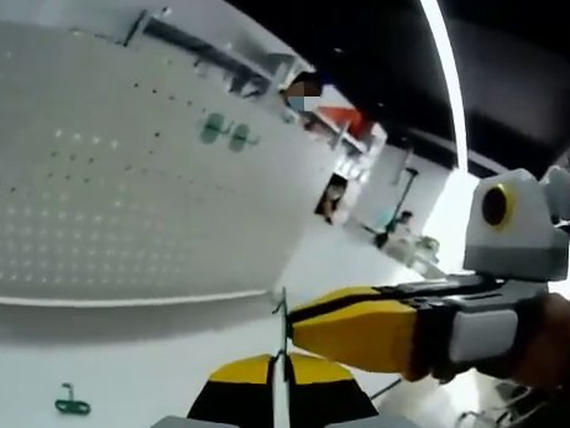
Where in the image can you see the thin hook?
(285,318)

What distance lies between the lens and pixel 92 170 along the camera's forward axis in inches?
10.11

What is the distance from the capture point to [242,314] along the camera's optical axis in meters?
0.503

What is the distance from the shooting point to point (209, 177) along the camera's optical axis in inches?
15.20

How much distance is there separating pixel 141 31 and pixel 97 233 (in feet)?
6.657

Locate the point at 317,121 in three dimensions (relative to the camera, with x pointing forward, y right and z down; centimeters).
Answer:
(372.9, 48.1, -137.1)

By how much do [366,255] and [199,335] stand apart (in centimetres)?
131.8

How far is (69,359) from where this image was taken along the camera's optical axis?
21.0cm

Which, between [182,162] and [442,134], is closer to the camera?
[182,162]

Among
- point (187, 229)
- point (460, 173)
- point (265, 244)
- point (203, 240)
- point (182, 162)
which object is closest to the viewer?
point (182, 162)

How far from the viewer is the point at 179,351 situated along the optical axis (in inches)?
13.19

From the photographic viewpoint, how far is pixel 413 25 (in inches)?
74.24

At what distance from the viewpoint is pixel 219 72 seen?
102.99 inches

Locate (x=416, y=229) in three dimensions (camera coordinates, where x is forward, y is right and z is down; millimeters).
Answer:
(4850, 2653, 279)

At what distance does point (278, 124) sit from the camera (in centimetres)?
42.9

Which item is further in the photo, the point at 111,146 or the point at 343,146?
the point at 343,146

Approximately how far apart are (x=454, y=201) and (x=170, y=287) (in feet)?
18.342

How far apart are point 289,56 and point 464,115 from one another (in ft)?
7.603
